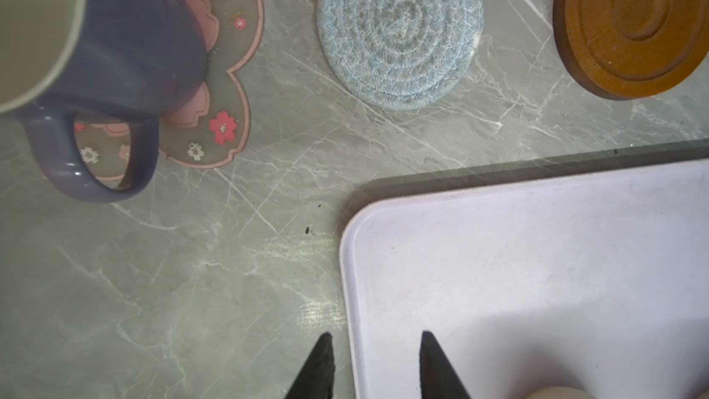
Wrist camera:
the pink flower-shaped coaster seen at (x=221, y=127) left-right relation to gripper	left
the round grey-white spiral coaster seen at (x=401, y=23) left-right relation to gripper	right
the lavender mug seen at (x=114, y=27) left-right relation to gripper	left
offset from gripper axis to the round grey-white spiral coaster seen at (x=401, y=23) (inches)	right by 0.7, up by 3.7
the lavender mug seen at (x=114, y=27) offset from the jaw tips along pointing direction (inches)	2.2
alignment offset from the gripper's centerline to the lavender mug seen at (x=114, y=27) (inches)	left by 3.7, up by 3.6
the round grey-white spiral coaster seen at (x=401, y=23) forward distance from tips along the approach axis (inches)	5.5
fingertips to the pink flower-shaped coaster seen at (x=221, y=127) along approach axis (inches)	4.7
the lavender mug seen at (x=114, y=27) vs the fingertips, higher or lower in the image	higher
